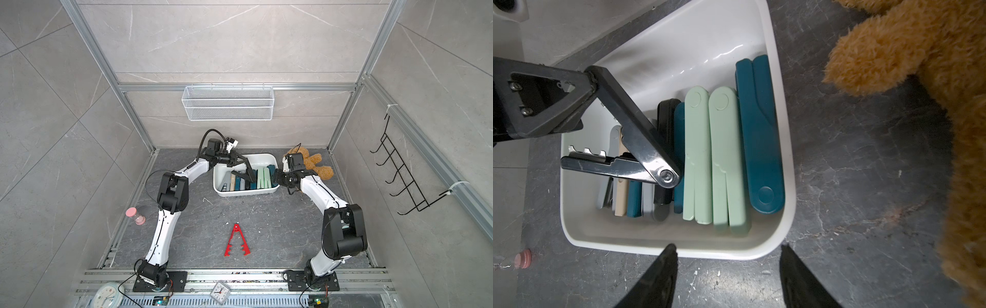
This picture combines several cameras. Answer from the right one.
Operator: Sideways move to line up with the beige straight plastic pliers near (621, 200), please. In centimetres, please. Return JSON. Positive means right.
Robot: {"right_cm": -16.5}
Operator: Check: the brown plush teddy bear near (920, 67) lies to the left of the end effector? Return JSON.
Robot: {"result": false}
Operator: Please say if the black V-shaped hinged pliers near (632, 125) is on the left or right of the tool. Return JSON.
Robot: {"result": "left"}
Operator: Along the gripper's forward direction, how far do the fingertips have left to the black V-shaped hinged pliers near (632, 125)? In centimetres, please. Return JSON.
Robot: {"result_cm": 10.7}
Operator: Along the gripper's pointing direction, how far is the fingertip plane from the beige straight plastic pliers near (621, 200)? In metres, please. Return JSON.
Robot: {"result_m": 0.140}
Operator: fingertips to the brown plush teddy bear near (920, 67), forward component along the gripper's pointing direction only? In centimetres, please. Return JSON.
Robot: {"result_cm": 8.4}
